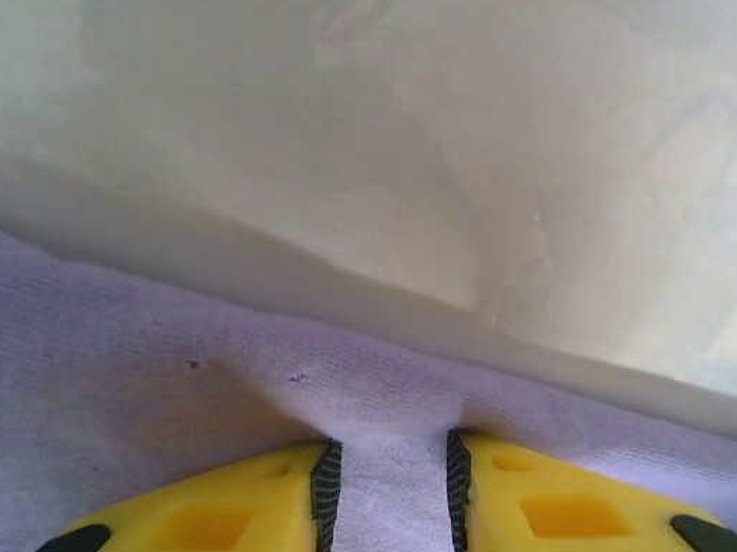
1. Figure out whether the spot at pixel (209,276) or the spot at pixel (635,345) is nearer the camera.
The spot at pixel (209,276)
2. Say the depth of the spot at pixel (554,0). (Unit: m)
Approx. 0.063 m
3. What's the range from the camera to the spot at pixel (207,393)? (Unit: m)
Approx. 0.078 m
4. How far off is the spot at pixel (662,13) from the purple fabric located at (96,396)? (Unit: m)
Approx. 0.088 m
5. is the purple fabric located at (96,396) closer than 0.03 m to the camera
True or false?
False
6. How far does the spot at pixel (535,322) lie from the point of view of this shot? (Unit: m)
Approx. 0.091 m
